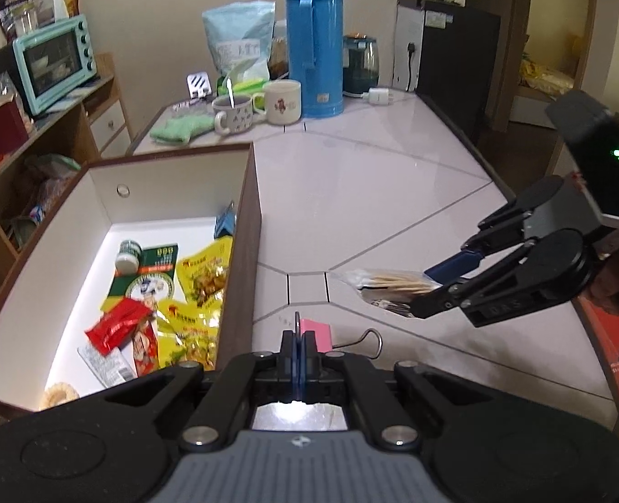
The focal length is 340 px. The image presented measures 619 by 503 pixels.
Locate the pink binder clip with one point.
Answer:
(320,333)

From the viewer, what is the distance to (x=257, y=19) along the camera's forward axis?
69.2 cm

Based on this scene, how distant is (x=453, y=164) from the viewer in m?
0.590

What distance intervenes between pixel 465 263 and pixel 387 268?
0.171m

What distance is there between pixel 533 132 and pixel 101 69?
3.350 m

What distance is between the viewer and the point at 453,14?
80.7 cm

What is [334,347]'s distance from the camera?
0.330m

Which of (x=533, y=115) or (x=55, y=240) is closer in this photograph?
(x=55, y=240)

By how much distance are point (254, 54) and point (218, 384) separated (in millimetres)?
853

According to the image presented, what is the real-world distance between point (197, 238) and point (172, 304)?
13.7cm

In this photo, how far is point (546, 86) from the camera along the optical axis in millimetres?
2374

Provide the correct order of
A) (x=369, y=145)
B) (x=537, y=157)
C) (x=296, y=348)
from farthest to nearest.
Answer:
(x=537, y=157) > (x=369, y=145) > (x=296, y=348)

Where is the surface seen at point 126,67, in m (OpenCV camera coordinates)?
(-0.766, -0.785, 1.124)

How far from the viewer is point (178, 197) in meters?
0.437

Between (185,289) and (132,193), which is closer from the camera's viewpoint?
(185,289)

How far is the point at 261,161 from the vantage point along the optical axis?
1.920 feet

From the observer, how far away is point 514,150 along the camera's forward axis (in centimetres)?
223.1

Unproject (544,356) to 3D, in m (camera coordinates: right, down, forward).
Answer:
(0.270, 0.119, 0.307)
